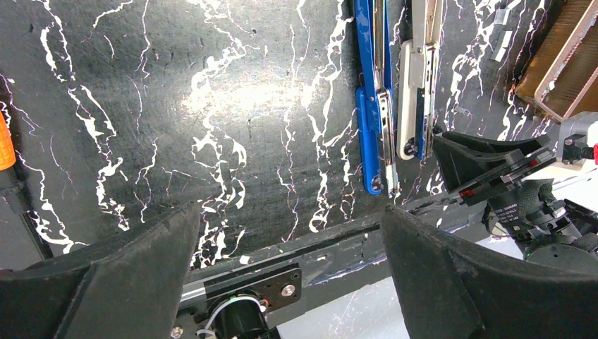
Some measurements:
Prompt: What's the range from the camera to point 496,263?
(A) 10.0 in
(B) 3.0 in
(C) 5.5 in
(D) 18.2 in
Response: B

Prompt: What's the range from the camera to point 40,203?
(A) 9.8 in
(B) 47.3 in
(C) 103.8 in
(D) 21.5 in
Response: A

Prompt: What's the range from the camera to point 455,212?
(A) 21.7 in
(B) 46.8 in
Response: A

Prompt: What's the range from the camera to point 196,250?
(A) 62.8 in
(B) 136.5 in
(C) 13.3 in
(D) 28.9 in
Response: C

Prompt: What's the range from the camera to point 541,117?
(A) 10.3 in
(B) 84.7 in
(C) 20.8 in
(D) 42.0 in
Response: C

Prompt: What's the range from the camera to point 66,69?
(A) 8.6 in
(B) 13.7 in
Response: A

